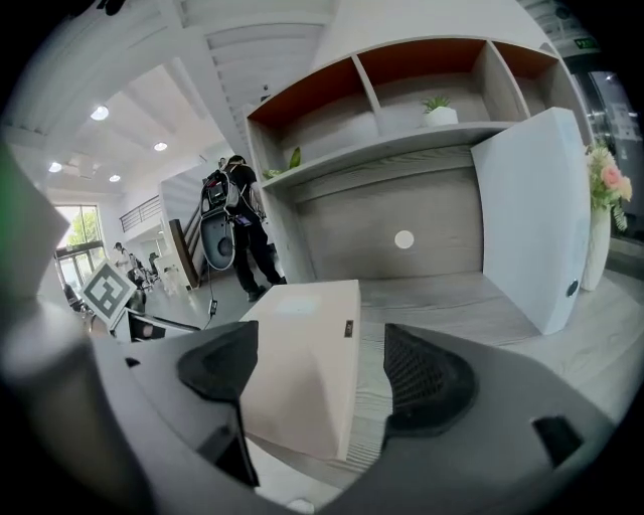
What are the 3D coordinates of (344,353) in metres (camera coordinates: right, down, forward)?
(0.030, 0.130, 0.171)

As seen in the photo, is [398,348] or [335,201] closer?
[398,348]

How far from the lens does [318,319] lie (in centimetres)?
24.7

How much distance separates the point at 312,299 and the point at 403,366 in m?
0.265

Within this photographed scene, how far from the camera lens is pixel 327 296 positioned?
1.031 ft

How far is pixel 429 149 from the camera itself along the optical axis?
268mm

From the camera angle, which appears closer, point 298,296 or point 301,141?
point 298,296

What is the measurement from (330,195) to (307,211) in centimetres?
9.3

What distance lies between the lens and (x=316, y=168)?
314mm

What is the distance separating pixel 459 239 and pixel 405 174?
223 mm

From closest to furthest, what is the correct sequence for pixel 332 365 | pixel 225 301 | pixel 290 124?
pixel 332 365, pixel 290 124, pixel 225 301

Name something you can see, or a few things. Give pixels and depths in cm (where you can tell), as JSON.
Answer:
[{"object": "beige box", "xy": [302, 371], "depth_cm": 15.6}, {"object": "white box", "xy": [527, 221]}]

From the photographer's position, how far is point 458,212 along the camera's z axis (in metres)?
0.299

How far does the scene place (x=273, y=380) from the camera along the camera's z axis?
14.7 cm

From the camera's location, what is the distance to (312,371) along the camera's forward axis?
15.4cm

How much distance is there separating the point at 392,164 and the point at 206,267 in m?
3.627

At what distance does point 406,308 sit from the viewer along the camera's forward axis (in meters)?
0.292

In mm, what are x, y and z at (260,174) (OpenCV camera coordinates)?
(-159, -202, 353)
